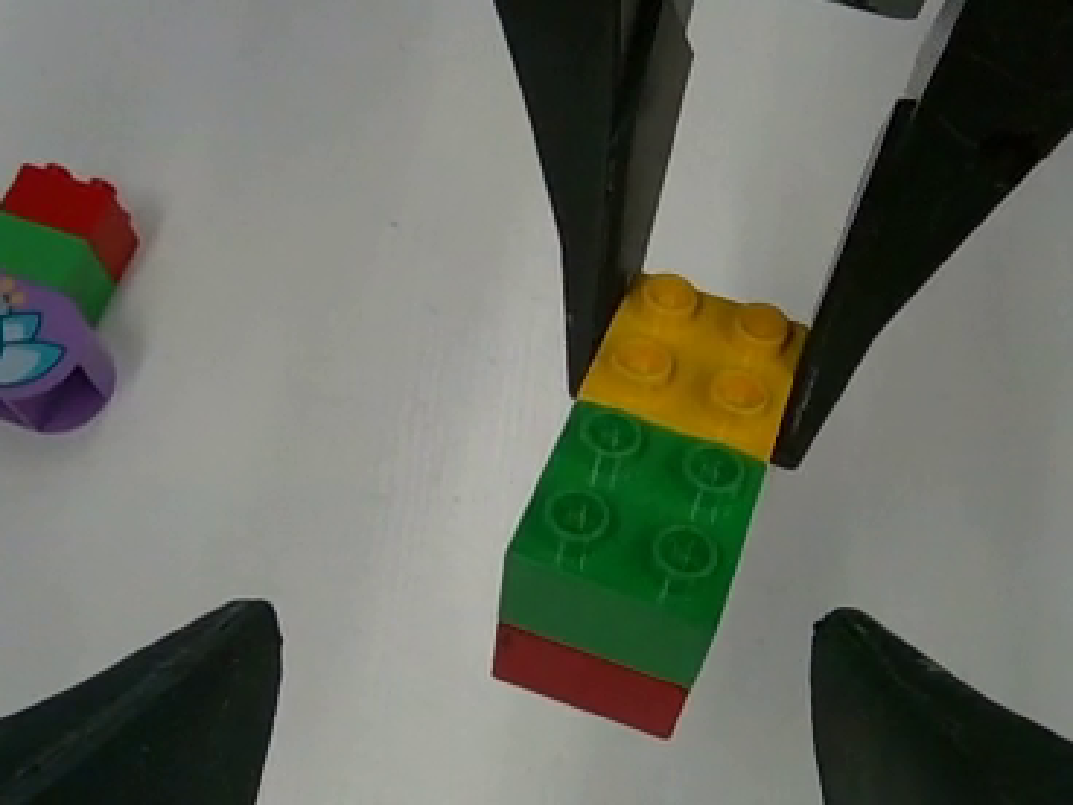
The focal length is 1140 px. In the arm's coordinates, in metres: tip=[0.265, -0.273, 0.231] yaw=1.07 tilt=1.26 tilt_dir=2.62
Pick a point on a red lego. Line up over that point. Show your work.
Red lego: pixel (590, 675)
Going straight down, the gripper lands at: (530, 681)
Gap right in the picture ~ 0.010 m
Gap up in the picture ~ 0.001 m
Picture right, in the arm's axes = (cos(yaw), sin(yaw)) = (cos(1.07), sin(1.07)) = (0.480, 0.877)
Picture up, in the arm's axes = (-sin(yaw), cos(yaw)) = (-0.877, 0.480)
Move = gap right * picture right + gap up * picture up = 0.010 * (0.480, 0.877) + 0.001 * (-0.877, 0.480) = (0.004, 0.009) m
New position = tip + move = (0.265, -0.273) + (0.004, 0.009) = (0.269, -0.264) m
Length of the move = sqrt(0.004**2 + 0.009**2) = 0.010 m
Lined up already (within 0.02 m)? 0.010 < 0.02, so yes
